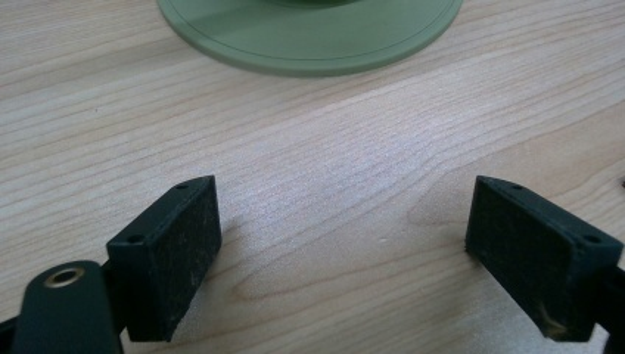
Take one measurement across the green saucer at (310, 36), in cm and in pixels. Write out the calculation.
Physical span ≈ 11.3 cm
Opposite edges: (183, 38), (435, 38)
Span in the image = 435 − 183 = 252 px
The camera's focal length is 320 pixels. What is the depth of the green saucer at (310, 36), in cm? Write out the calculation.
Depth = focal length × physical span / span in the image = 320 × 11.3 / 252 = 14.3 cm
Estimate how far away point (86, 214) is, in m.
0.107
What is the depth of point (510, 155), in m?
0.117
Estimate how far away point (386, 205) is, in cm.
10.8
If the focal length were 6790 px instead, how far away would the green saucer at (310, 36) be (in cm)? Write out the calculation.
Depth = focal length × physical span / span in the image = 6790 × 11.3 / 252 = 304.5 cm
